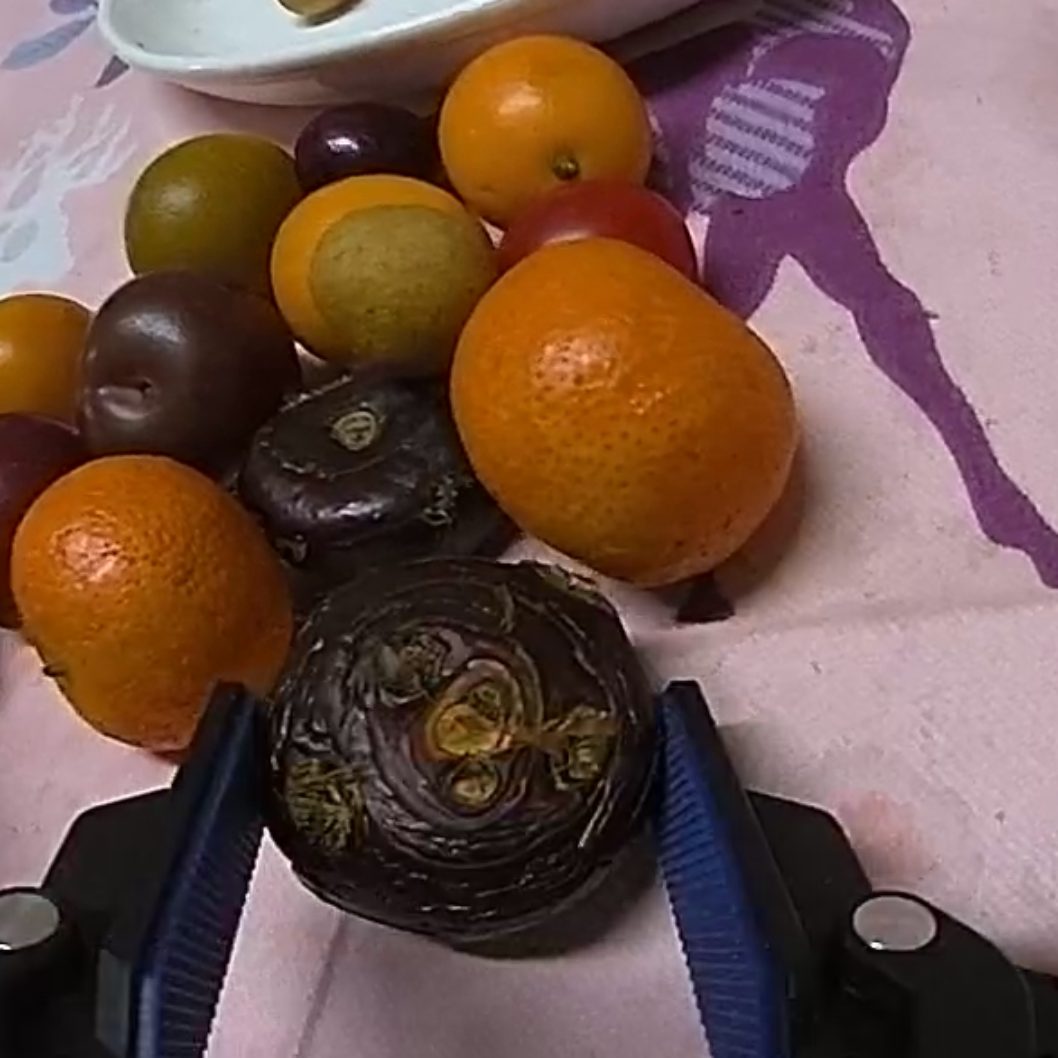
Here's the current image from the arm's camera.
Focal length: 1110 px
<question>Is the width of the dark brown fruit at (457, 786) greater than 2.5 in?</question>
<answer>No</answer>
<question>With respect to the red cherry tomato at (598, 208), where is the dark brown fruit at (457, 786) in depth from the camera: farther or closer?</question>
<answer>Closer</answer>
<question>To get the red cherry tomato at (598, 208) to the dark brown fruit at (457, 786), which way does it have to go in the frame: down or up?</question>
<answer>Down</answer>
